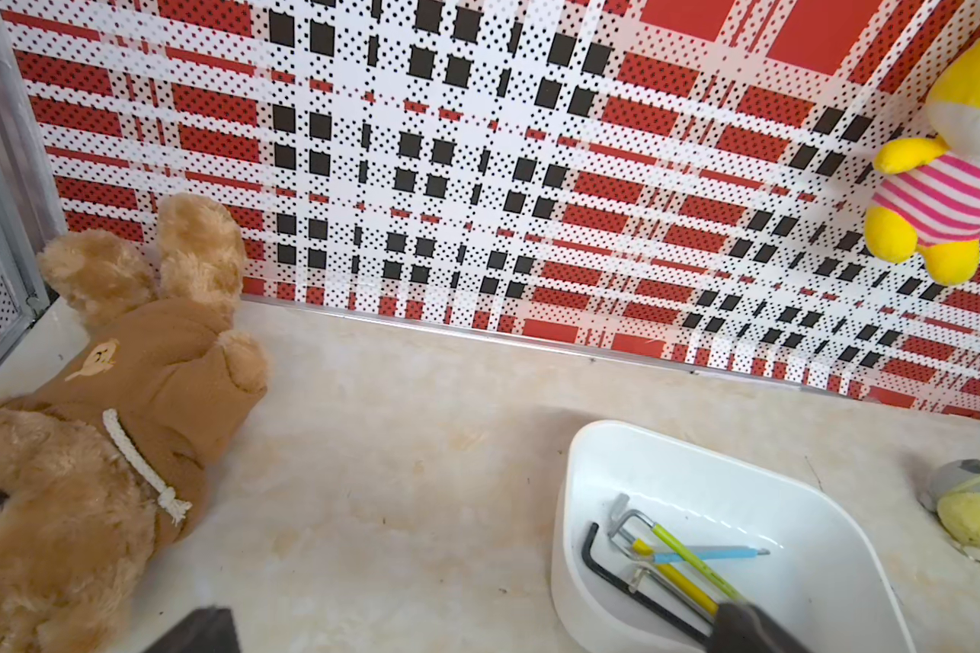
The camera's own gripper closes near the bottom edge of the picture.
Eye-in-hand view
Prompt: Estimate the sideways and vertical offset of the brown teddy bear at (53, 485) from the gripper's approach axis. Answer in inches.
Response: 8.3 left, then 3.6 down

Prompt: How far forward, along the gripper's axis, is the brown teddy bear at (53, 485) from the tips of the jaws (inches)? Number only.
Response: 5.5

